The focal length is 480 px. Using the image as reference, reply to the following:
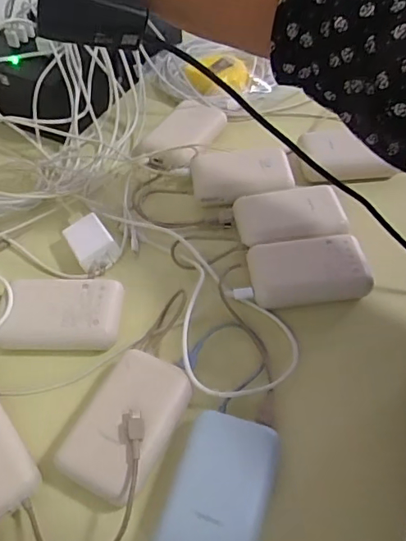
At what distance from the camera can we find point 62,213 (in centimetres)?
48.9

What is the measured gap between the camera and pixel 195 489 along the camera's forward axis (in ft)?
1.01

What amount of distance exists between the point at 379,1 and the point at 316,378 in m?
0.27

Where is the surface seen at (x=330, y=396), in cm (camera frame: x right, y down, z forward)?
(10.0, 9.9, 37.5)

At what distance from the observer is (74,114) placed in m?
0.55

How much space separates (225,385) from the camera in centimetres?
38.1

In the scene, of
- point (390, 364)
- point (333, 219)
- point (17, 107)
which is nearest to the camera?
point (390, 364)

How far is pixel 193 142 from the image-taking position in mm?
533

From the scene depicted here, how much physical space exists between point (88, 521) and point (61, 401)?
9.2 centimetres

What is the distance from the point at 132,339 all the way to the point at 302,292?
15.1cm

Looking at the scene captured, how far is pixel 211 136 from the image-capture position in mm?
537

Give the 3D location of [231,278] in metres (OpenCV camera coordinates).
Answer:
(0.026, 0.007, 0.434)

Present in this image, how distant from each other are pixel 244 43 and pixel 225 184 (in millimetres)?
154

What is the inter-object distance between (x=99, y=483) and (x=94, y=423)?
0.132ft

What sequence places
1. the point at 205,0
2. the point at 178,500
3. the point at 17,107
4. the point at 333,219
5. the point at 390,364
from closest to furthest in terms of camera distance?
the point at 178,500 < the point at 205,0 < the point at 390,364 < the point at 333,219 < the point at 17,107

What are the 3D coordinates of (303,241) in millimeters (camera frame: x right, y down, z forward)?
(91, -26, 438)

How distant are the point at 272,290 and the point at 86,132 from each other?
0.32 m

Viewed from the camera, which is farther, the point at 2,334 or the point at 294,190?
the point at 294,190

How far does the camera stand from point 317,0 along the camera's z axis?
31.1 centimetres

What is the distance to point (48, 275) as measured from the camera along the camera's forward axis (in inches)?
18.06

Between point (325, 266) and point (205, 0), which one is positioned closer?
point (205, 0)

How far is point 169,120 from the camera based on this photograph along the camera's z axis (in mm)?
556

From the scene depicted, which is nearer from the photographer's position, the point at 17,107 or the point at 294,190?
the point at 294,190
